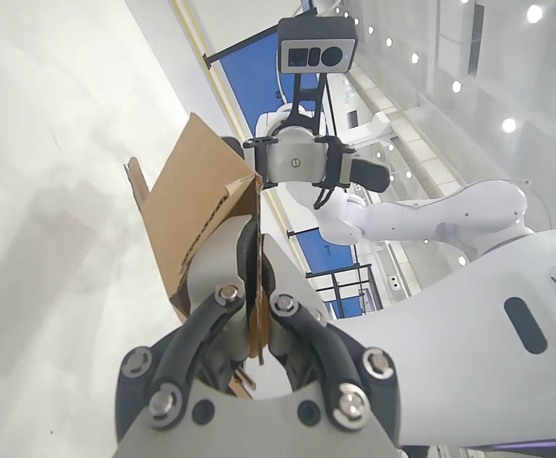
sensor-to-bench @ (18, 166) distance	192 millimetres
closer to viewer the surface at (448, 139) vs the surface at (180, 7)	the surface at (180, 7)
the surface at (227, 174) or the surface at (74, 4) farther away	the surface at (74, 4)
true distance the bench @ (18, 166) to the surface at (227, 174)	215 millimetres
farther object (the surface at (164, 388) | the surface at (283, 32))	the surface at (283, 32)
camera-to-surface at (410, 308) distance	420 millimetres
